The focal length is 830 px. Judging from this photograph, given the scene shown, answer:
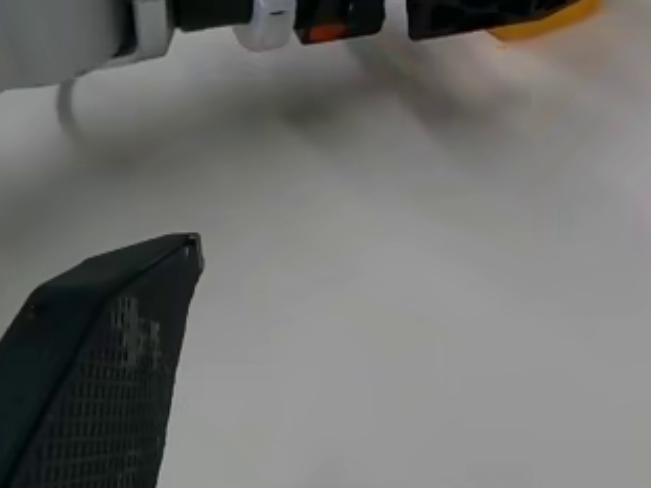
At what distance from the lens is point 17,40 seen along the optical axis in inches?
9.13

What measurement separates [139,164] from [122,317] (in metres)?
0.206

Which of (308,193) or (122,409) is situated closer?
(122,409)

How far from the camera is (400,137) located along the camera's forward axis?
0.278 meters

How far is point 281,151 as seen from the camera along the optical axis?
0.277 m

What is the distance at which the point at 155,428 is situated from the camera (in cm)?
8.9

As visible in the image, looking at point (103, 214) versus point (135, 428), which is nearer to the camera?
point (135, 428)

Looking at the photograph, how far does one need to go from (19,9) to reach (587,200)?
0.571ft

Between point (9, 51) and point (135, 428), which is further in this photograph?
point (9, 51)

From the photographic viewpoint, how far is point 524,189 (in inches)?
10.09

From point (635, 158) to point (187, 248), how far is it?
0.203m

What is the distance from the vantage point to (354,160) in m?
0.272

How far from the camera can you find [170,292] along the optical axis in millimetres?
94

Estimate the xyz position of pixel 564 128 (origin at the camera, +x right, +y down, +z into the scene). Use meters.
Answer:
(0.082, -0.039, 0.275)

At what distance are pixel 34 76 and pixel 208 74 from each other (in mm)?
82

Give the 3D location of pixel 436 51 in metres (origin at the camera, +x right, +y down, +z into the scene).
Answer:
(0.043, -0.074, 0.312)

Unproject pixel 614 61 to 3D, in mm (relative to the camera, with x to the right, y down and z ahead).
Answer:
(110, -69, 299)

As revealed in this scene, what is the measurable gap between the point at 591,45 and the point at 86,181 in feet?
0.632

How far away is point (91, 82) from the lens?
1.033ft

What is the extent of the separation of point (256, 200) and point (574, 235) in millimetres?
99

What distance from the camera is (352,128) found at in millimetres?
283
